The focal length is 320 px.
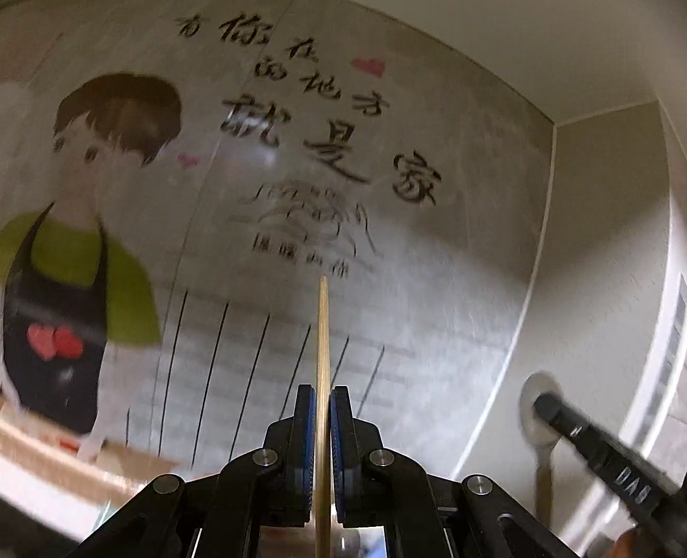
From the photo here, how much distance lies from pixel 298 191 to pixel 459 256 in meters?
0.185

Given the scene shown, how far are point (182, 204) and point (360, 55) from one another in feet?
0.805

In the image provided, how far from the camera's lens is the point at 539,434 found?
0.282 meters

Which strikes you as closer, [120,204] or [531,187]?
[120,204]

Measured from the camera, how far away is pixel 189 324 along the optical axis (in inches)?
10.71

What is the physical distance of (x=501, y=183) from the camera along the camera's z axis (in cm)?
34.7

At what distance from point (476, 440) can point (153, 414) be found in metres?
0.405

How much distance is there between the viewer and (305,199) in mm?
290

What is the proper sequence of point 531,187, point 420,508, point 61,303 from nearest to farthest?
1. point 420,508
2. point 61,303
3. point 531,187

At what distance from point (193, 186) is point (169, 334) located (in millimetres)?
141

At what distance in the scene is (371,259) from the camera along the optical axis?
312mm

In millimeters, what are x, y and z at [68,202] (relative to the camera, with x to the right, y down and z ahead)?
(-272, -86, 226)

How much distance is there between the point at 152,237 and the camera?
0.256 metres

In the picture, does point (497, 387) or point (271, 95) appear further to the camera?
point (497, 387)

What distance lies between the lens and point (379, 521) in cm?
6.3

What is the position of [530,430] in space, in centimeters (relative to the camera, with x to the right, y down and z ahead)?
(22.3, 16.9, 29.6)

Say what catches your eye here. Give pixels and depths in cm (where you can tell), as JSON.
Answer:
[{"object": "cartoon couple sticker", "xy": [75, 249], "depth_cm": 23.3}, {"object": "wooden chopstick", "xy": [322, 343]}]

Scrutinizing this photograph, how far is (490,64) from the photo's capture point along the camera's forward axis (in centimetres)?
32.2
